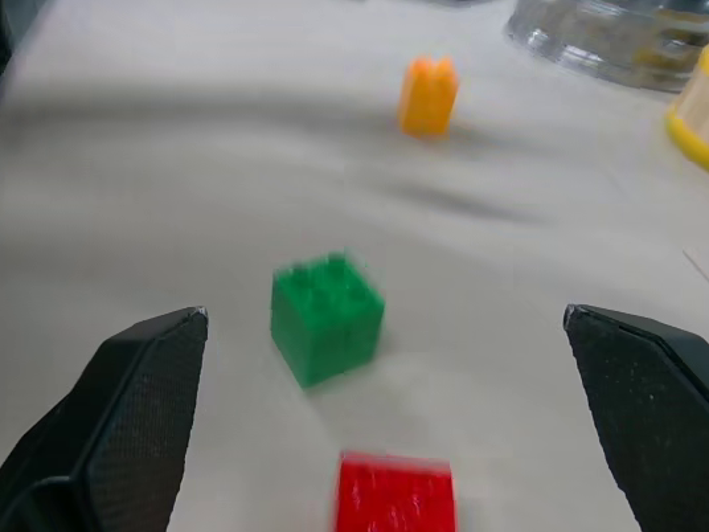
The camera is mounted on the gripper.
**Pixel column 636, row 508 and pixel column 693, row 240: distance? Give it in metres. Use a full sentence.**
Taking depth into account, pixel column 636, row 508 and pixel column 693, row 240 are 0.268 m apart.

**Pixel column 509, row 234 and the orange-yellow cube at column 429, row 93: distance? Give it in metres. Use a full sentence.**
Taking depth into account, pixel column 509, row 234 and the orange-yellow cube at column 429, row 93 are 0.112 m apart.

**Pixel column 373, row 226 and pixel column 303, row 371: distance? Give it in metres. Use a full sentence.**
Taking depth into account, pixel column 373, row 226 and pixel column 303, row 371 are 0.102 m apart.

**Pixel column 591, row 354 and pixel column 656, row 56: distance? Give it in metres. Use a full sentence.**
Taking depth into account, pixel column 591, row 354 and pixel column 656, row 56 are 0.479 m apart.

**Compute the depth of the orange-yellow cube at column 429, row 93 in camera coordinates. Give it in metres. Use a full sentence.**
The camera is separated from the orange-yellow cube at column 429, row 93 by 0.329 m.

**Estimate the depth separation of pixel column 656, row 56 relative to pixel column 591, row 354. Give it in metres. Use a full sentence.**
The front-to-back separation from pixel column 591, row 354 back to pixel column 656, row 56 is 0.373 m.

